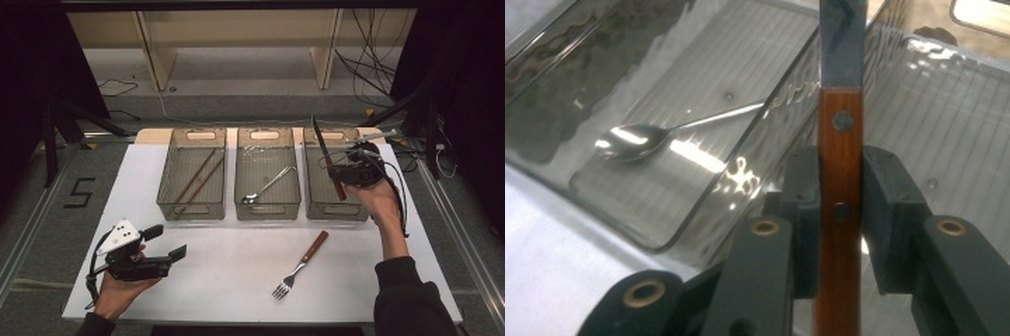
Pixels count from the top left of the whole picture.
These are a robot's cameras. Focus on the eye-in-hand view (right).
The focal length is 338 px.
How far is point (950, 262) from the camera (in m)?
0.057
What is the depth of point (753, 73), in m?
0.302
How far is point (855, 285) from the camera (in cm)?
8.8
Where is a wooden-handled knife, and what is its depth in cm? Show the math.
Position in the image: (838, 156)
Endpoints: (818, 149), (862, 150)
Size in pixels = sqrt((862 - 818)^2 + (150 - 149)^2) = 44 px
True size: about 1.1 cm
Depth = focal length * true size / size in pixels = 338 * 1.1 / 44 = 8.5 cm
